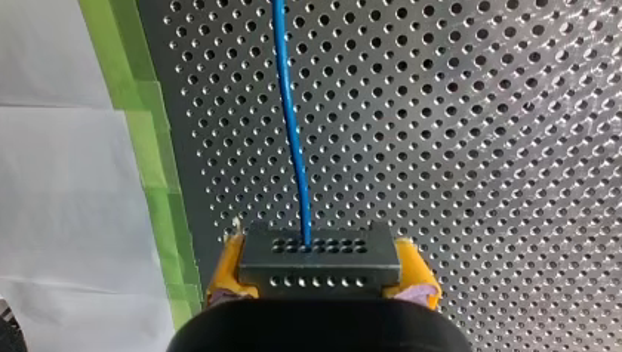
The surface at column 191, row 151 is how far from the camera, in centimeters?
Approx. 43.2cm.
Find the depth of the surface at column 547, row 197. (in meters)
Approx. 0.400m.
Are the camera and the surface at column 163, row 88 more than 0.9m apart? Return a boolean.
False
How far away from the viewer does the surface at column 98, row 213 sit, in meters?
Approx. 0.494m.
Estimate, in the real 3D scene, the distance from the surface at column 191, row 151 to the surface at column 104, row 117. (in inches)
Approx. 3.5in.
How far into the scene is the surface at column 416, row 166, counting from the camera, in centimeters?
Approx. 40.8cm.
